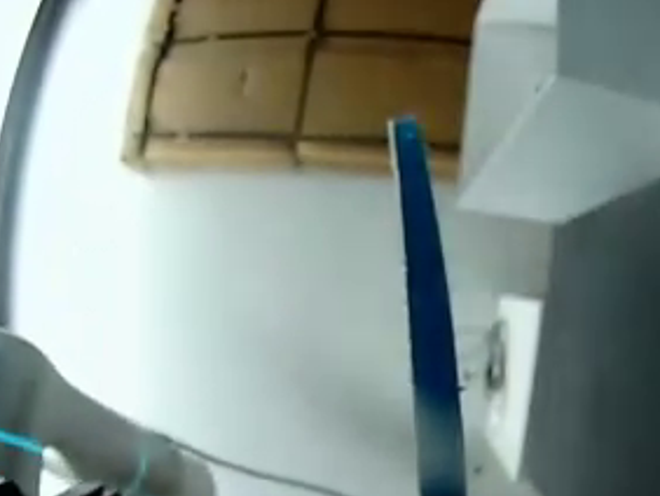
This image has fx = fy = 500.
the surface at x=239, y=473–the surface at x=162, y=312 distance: 59.1 centimeters.
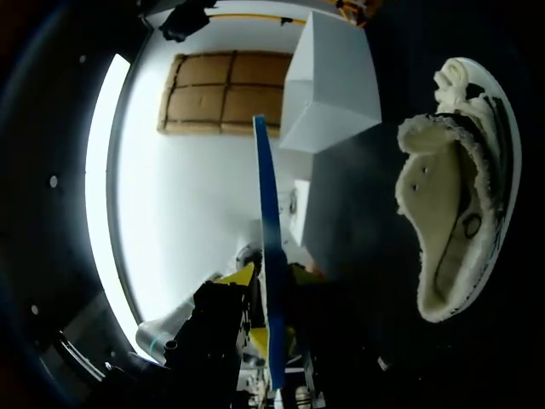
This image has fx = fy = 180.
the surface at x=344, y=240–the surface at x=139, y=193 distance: 183.9 centimeters.
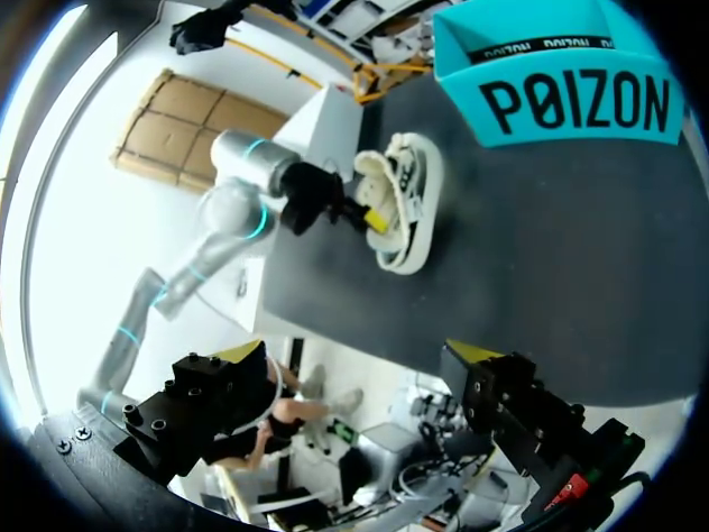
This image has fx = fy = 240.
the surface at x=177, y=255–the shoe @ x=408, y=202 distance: 152.9 centimeters.
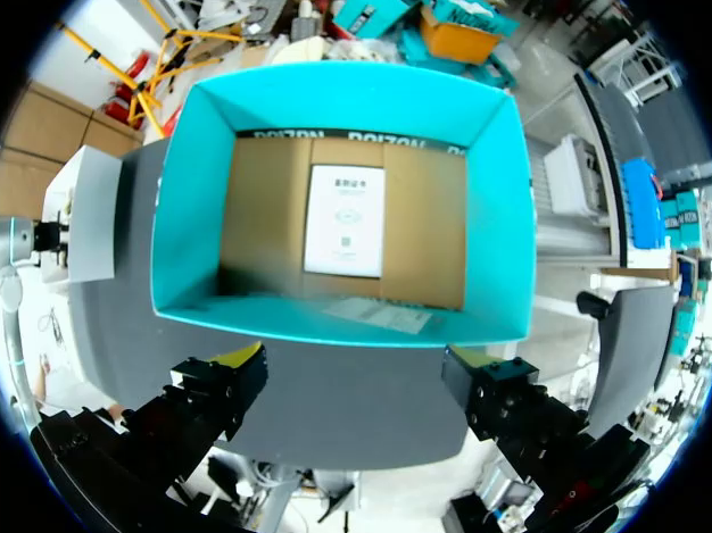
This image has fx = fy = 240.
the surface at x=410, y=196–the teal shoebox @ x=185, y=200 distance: 31.0 centimeters.
